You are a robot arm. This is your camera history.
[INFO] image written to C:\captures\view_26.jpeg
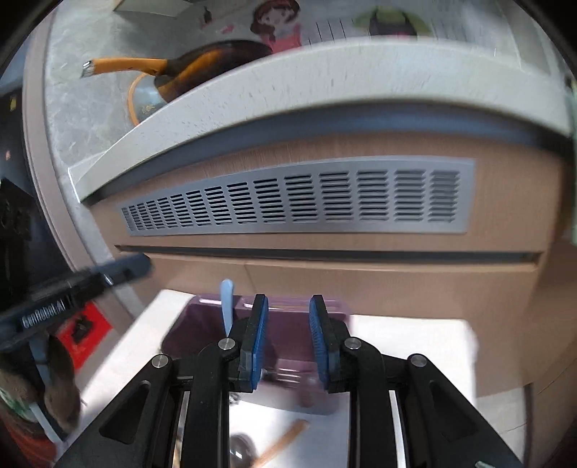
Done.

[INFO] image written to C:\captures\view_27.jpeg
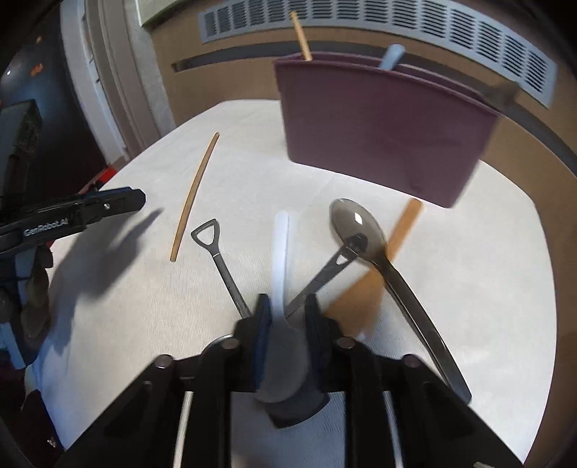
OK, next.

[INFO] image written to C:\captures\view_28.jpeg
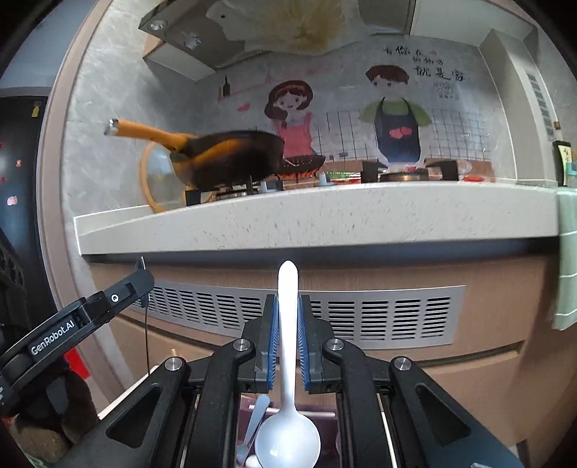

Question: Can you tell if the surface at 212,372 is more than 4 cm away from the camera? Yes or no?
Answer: yes

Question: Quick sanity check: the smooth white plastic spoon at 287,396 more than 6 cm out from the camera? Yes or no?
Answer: yes

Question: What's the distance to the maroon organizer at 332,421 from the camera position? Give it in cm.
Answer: 17.6 cm, roughly.

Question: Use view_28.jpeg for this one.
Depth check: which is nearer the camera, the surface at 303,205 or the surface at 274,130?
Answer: The surface at 303,205 is nearer the lens.

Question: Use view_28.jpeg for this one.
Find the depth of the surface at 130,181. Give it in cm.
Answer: Maybe 58.0 cm.

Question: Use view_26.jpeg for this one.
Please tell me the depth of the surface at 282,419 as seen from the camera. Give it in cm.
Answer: The surface at 282,419 sits about 19.4 cm away.

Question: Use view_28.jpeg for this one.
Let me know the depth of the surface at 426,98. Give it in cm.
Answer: That's 55.7 cm.

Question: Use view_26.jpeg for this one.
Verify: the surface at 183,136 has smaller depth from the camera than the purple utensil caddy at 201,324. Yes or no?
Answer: yes

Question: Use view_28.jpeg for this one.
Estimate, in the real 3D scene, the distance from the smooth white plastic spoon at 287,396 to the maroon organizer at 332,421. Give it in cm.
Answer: They're about 13.3 cm apart.

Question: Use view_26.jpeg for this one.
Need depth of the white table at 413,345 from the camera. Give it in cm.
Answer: Around 23.0 cm.

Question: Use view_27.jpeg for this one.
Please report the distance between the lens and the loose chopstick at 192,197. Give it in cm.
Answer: Roughly 19.6 cm.

